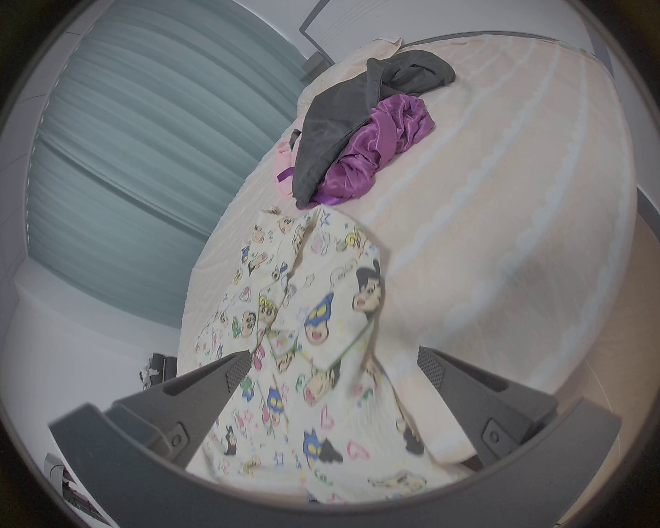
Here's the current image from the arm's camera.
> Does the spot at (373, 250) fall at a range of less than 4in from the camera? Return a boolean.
false
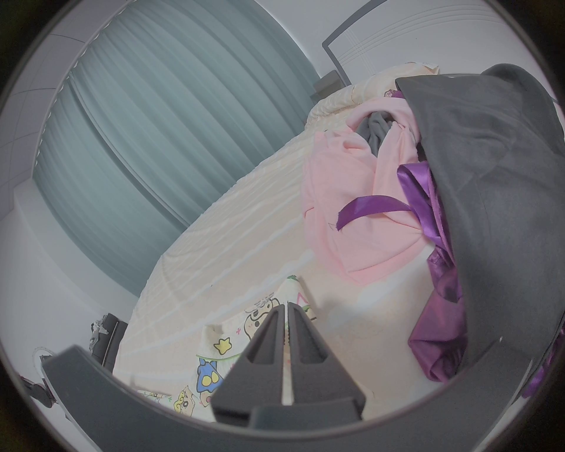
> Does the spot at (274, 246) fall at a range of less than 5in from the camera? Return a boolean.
false
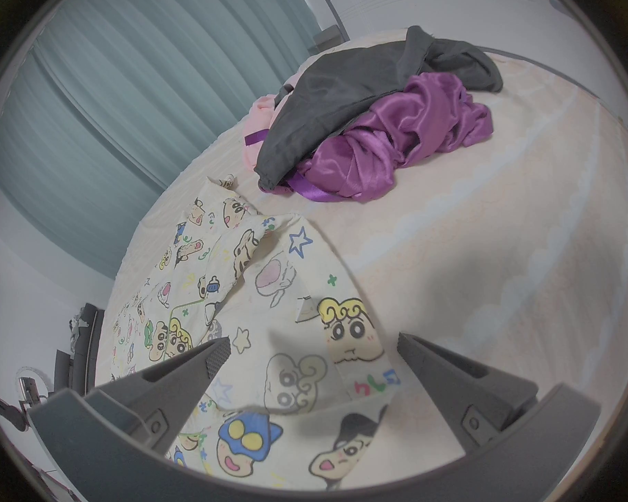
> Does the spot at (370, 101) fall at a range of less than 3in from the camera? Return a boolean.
false
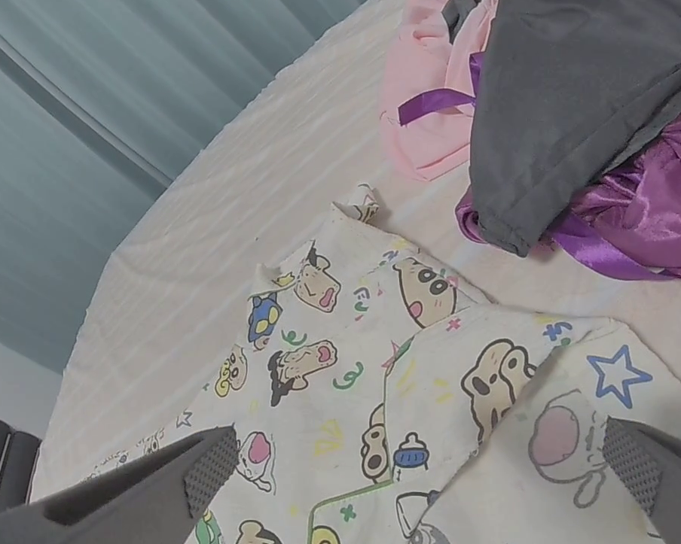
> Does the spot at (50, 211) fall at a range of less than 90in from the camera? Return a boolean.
true
